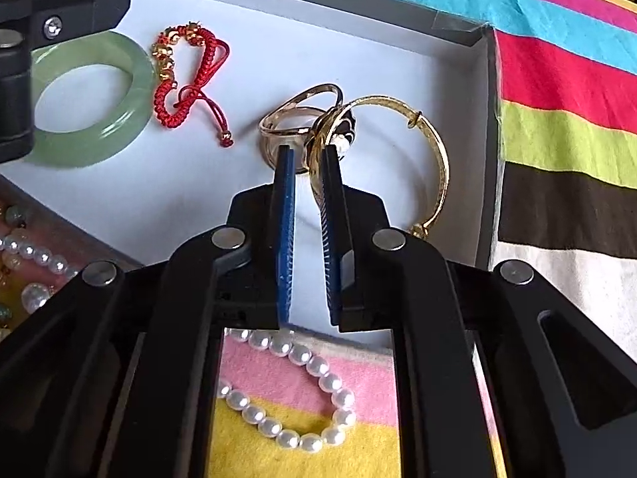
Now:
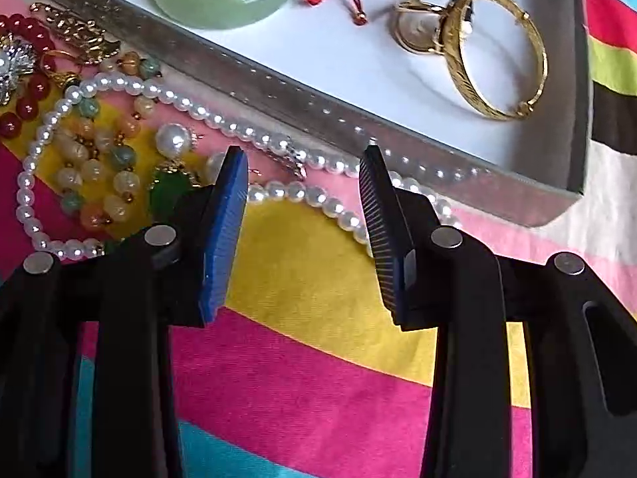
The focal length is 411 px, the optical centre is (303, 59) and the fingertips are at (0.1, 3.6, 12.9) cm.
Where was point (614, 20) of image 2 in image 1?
[547, 75]
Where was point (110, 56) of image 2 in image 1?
out of view
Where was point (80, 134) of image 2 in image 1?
out of view
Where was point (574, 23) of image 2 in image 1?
[487, 108]
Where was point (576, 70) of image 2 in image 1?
[485, 173]
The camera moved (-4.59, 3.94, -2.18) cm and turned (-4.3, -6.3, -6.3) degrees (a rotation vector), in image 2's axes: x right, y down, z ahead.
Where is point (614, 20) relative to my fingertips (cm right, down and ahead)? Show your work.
In image 1: (547, 75)
Lens distortion: too large to triangulate
Depth ≈ 23.3 cm
Right of the camera ≈ 22.4 cm
Down from the camera ≈ -2.8 cm
From the fingertips = (right, down, depth) − fingertips = (22.4, -2.8, 23.3) − (0.1, 3.6, 12.9) = (22.3, -6.4, 10.4) cm
Between the fingers? no
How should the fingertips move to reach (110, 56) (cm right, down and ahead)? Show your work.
In image 1: out of view, so can't triangulate
Depth ≈ 17.6 cm
Right of the camera ≈ -9.0 cm
Down from the camera ≈ -0.1 cm
From the fingertips = (right, down, depth) − fingertips = (-9.0, -0.1, 17.6) − (0.1, 3.6, 12.9) = (-9.1, -3.7, 4.7) cm
Between the fingers? no
